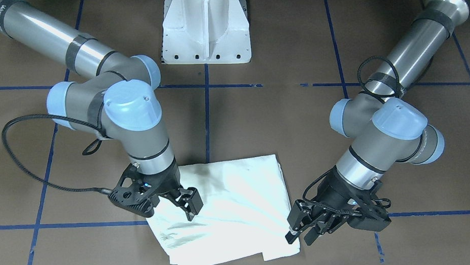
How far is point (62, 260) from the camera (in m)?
0.781
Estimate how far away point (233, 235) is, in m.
0.804
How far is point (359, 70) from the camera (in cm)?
103.6
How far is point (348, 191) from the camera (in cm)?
60.3
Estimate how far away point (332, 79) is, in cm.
102.8
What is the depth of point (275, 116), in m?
0.966
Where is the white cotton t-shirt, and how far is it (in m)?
(246, 202), 0.823 m
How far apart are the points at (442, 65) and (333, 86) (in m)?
0.363
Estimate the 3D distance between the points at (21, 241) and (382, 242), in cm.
83.7
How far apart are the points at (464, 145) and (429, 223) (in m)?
0.277
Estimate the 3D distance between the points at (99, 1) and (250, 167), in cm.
76.1
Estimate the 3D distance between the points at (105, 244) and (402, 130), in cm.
65.1
